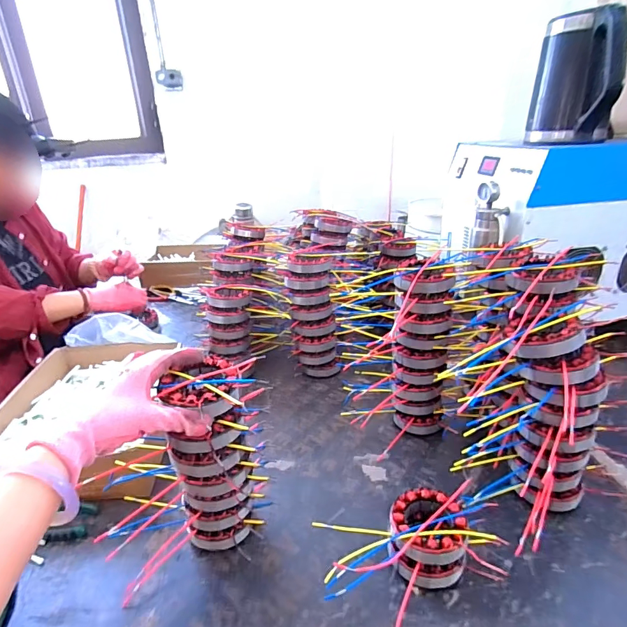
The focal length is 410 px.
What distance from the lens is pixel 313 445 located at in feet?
2.189

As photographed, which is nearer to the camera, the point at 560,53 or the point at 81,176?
the point at 560,53

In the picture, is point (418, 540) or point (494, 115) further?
point (494, 115)

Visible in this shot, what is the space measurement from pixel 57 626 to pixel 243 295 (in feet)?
1.753

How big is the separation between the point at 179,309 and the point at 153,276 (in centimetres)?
26.2

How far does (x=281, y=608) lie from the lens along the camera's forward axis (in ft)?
1.438

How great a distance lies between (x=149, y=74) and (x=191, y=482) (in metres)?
1.874

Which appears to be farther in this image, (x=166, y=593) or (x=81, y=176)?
(x=81, y=176)

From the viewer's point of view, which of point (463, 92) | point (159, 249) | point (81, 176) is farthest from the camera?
point (81, 176)

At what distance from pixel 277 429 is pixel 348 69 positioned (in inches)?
64.54

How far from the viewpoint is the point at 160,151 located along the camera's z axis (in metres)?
1.888

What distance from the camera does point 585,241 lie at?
822mm

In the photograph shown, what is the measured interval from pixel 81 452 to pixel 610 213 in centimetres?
96.7

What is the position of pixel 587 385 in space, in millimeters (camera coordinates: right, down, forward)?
(314, 82, 464)

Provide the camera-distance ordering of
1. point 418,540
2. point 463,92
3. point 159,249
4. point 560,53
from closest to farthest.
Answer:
point 418,540
point 560,53
point 159,249
point 463,92

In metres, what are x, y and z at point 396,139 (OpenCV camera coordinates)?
(0.311, -0.657, 1.528)

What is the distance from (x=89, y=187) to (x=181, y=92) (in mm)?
606

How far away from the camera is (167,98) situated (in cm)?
177.9

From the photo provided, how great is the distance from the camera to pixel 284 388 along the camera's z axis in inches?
32.20

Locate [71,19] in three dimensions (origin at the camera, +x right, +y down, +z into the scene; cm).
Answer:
(-89.9, -109.3, 150.7)

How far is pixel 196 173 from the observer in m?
1.949

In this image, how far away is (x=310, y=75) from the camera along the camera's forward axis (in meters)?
1.786

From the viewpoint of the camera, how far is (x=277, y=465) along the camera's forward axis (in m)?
0.628
